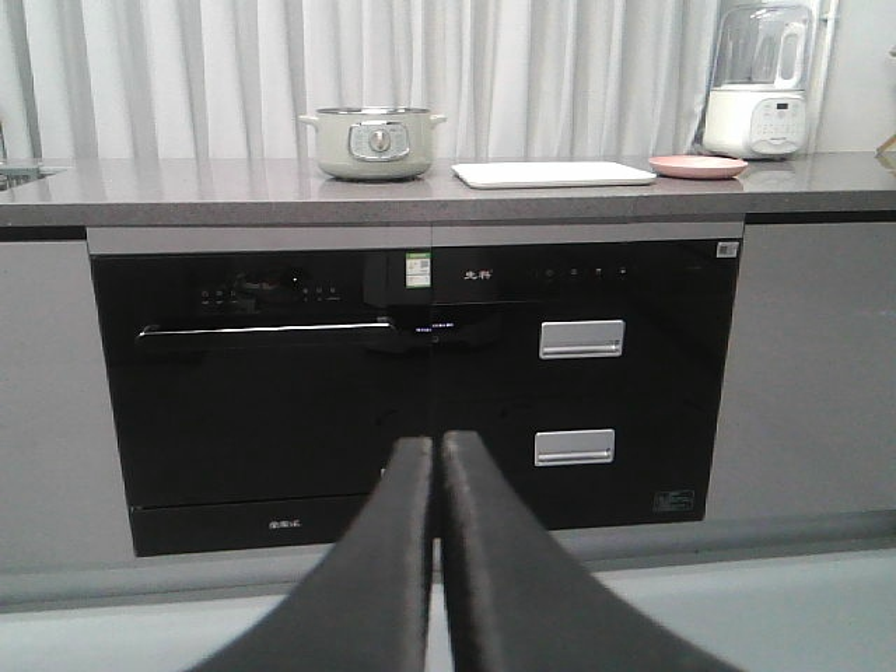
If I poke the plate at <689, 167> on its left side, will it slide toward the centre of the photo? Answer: No
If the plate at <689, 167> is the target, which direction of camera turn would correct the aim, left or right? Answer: Right
